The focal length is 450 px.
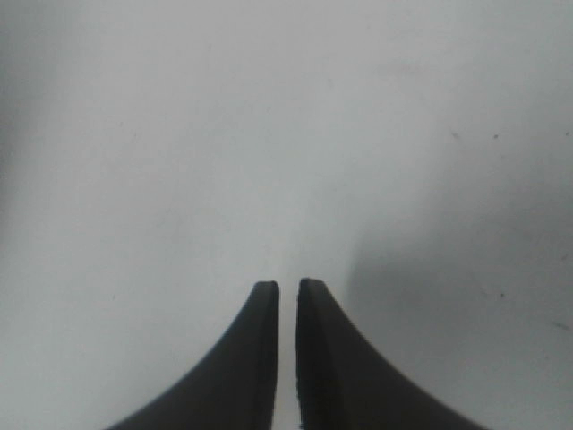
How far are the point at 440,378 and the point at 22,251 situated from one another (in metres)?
0.207

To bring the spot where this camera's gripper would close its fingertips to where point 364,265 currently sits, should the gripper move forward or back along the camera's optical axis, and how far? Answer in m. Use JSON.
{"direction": "forward", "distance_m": 0.070}

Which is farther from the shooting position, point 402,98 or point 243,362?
point 402,98

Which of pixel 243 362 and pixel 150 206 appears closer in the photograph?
pixel 243 362

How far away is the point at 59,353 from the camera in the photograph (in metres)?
0.221

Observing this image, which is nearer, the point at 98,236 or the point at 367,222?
the point at 367,222

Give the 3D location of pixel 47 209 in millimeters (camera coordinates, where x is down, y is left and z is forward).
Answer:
(6, 121, 228)

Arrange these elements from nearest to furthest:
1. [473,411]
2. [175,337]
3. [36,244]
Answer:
[473,411] < [175,337] < [36,244]

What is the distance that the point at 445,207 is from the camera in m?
0.184

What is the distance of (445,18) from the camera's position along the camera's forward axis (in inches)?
7.48

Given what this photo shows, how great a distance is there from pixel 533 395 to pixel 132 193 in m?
0.191

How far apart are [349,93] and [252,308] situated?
126mm

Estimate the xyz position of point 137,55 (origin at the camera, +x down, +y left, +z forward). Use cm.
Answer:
(-7.0, 7.3, 22.2)

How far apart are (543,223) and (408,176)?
0.054 metres

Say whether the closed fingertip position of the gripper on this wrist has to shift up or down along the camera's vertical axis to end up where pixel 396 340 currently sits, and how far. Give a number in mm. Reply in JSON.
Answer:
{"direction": "down", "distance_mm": 28}

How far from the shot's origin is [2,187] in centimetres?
23.6

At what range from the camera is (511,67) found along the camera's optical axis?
7.18 inches

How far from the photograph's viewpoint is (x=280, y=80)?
205 millimetres

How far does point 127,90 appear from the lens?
0.222m

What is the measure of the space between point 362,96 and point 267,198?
0.201 ft

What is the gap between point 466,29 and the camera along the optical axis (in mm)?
188

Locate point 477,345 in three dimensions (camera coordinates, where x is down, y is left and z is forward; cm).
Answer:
(5.8, -7.6, 17.8)

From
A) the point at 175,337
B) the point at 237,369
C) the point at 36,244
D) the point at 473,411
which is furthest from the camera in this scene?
the point at 36,244

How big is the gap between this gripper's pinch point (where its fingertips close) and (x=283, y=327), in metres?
0.080

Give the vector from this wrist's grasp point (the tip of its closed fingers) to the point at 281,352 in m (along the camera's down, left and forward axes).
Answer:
(0.036, 0.002, 0.075)

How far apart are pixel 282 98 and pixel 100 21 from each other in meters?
0.105

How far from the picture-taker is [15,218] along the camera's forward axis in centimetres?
23.3
